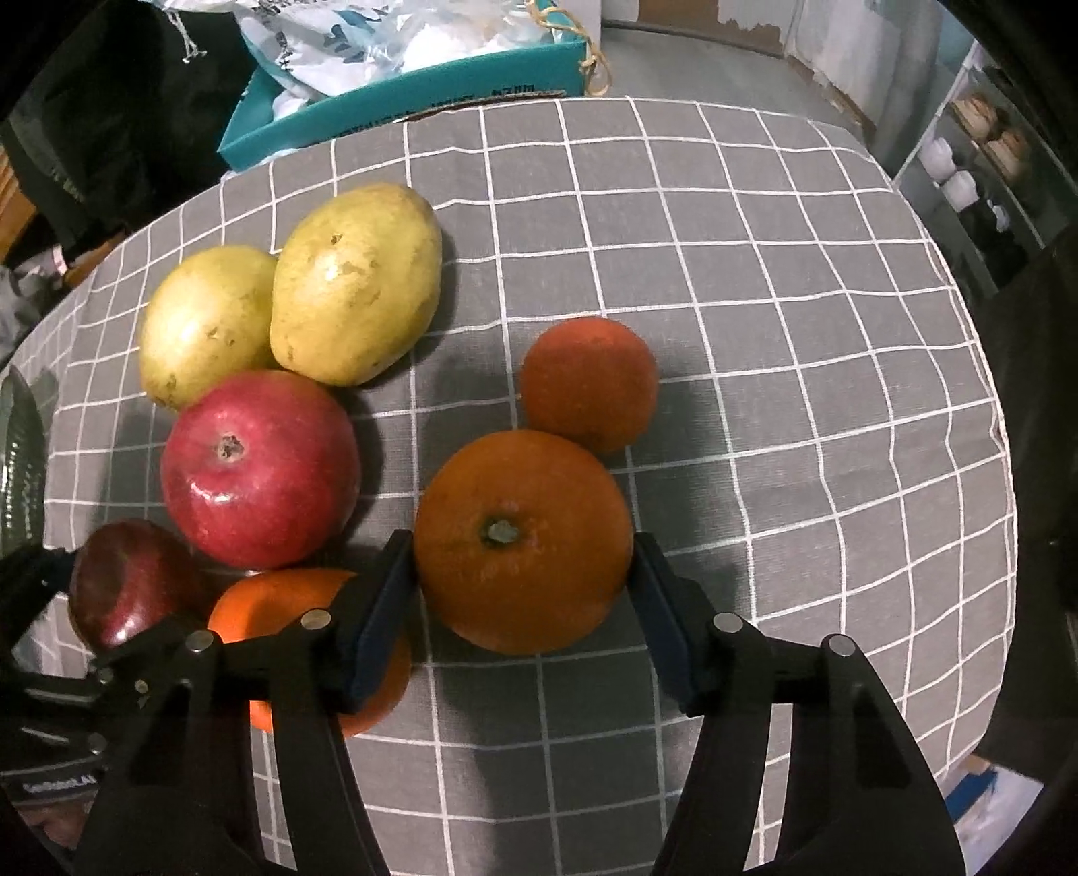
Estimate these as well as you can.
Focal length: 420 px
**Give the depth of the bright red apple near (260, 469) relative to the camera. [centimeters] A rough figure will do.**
10 cm.

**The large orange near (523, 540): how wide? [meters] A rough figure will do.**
I'd say 0.06 m.

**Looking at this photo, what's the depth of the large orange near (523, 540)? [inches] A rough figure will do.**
4 in.

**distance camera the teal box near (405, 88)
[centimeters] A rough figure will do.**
25 cm.

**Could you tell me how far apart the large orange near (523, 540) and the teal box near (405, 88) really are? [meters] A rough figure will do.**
Roughly 0.36 m.

